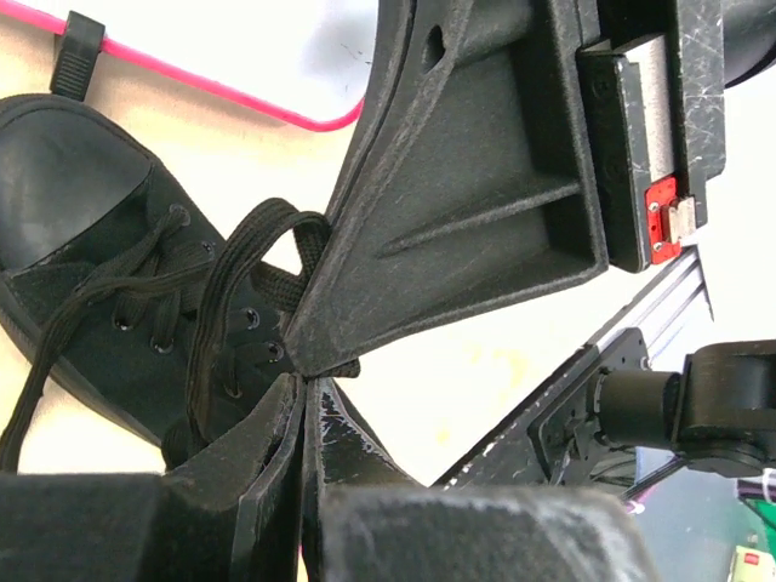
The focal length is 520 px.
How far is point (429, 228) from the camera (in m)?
0.123
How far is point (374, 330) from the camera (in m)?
0.133
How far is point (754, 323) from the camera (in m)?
0.609
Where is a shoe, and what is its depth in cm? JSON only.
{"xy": [89, 239], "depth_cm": 18.9}
